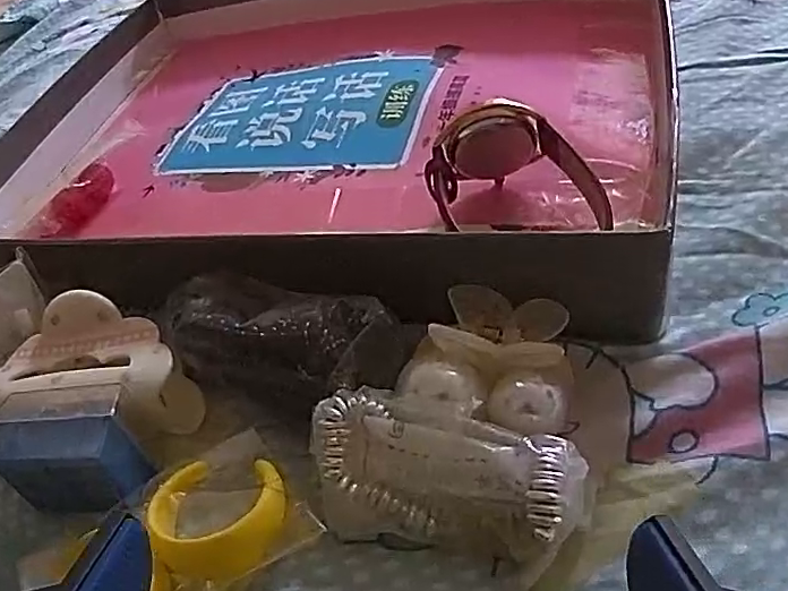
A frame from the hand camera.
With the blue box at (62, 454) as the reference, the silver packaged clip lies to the right in the picture.
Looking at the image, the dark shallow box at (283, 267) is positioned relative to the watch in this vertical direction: down.
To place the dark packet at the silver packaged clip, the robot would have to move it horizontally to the right in the image.
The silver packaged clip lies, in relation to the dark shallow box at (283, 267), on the right side of it in the image.
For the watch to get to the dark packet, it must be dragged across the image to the left.
